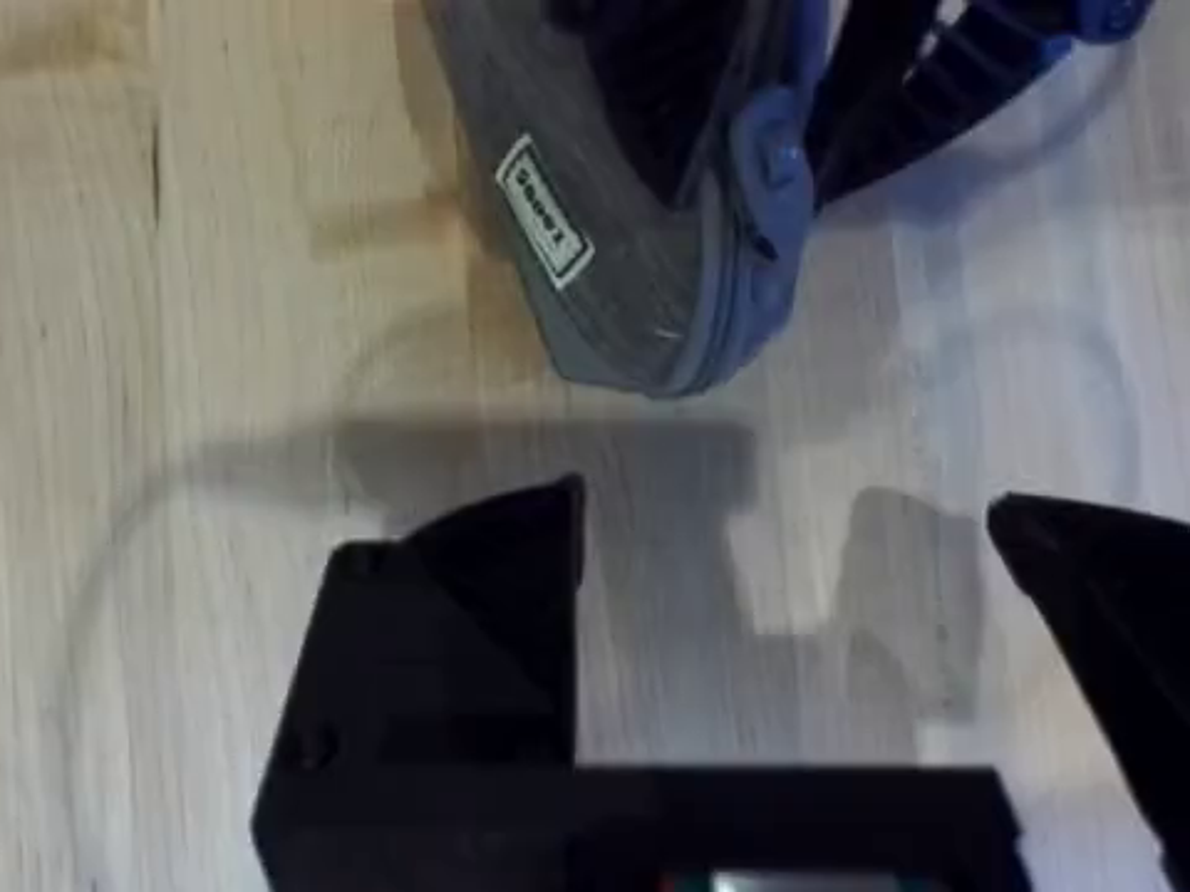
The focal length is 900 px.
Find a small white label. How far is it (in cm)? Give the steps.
Location: (564, 249)
Opposite edges: (509, 155), (579, 274)
Span in the image = √((579 - 509)² + (274 - 155)²) = 138 px
Actual span ≈ 3.8 cm
Distance from the camera = focal length × actual span / span in the image = 900 × 3.8 / 138 = 24.8 cm
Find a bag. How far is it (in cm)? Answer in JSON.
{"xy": [670, 125], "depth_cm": 19.7}
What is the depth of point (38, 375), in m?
0.267
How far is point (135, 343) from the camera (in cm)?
27.0
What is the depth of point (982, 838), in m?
0.101
